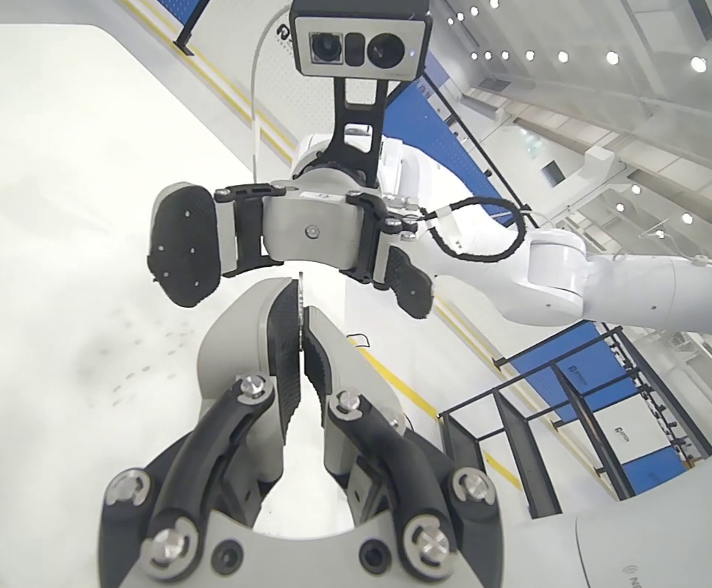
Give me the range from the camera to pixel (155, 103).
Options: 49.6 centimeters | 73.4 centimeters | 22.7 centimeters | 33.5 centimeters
49.6 centimeters
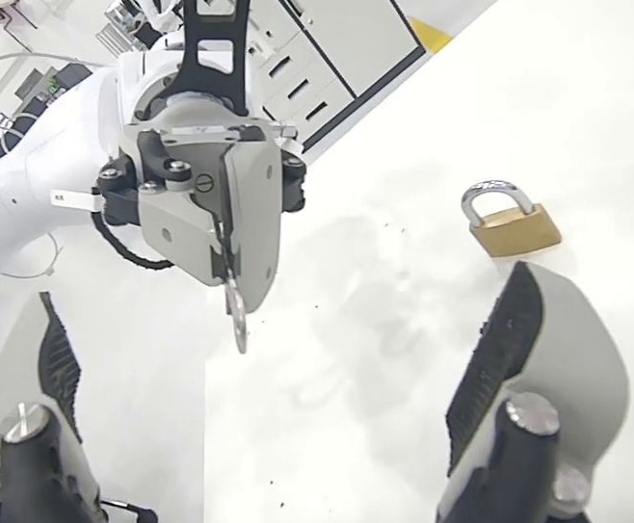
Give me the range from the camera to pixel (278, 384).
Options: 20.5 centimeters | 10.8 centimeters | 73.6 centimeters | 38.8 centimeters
38.8 centimeters
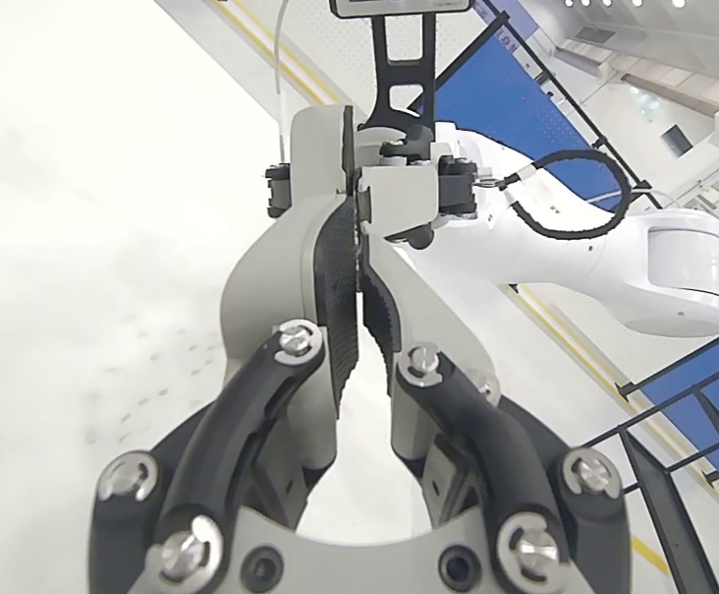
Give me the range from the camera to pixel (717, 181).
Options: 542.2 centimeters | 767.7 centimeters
542.2 centimeters
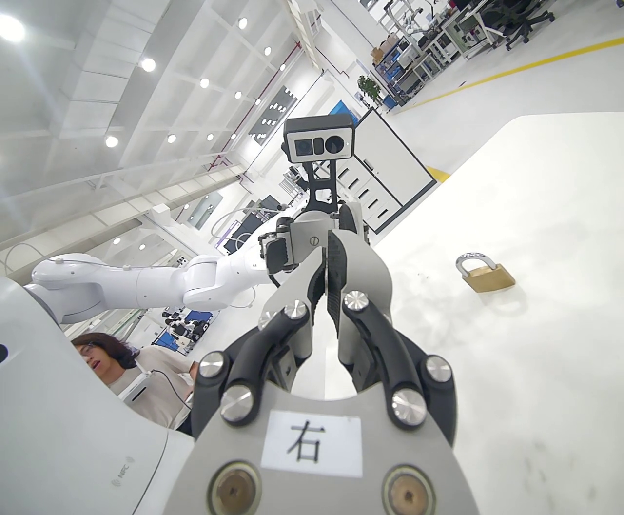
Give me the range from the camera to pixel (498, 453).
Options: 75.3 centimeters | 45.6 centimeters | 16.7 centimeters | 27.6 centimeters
16.7 centimeters
